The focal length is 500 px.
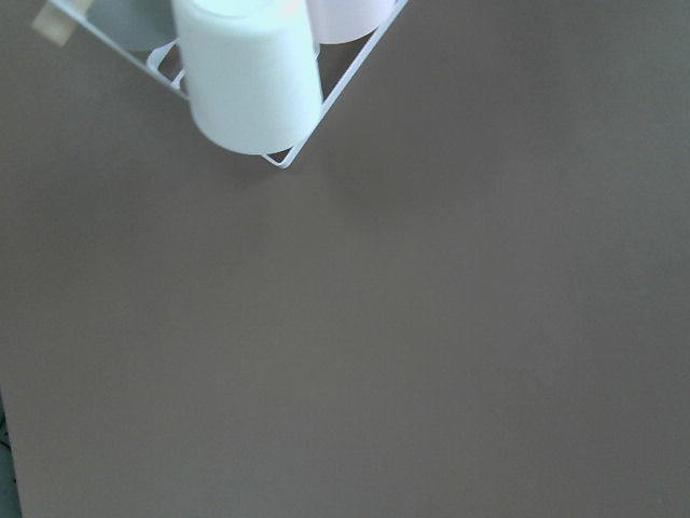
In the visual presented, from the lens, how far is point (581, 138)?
0.336 meters

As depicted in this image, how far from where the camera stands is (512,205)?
0.344 meters

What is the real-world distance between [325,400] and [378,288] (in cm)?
9.1

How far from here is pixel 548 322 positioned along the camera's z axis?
34.4cm

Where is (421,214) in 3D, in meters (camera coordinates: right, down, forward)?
(0.053, -0.034, 0.352)

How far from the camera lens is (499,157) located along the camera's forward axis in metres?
0.344

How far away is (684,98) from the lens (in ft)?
1.071

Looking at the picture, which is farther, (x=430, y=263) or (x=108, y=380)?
(x=108, y=380)

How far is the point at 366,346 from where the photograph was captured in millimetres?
361

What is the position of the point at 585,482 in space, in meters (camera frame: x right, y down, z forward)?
(0.164, 0.151, 0.341)

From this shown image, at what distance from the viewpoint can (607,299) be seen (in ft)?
1.106

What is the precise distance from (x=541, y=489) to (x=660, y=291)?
156 millimetres

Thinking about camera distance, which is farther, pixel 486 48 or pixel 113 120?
pixel 113 120

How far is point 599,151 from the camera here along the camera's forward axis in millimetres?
334

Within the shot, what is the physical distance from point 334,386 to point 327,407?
1.6cm

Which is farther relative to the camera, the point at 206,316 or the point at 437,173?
the point at 206,316

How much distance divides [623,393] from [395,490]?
0.562 feet

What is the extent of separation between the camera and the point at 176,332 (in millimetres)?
380

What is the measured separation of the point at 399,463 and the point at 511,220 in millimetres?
189

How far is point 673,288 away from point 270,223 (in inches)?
10.93

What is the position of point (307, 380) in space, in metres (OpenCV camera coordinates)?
(-0.028, 0.087, 0.367)
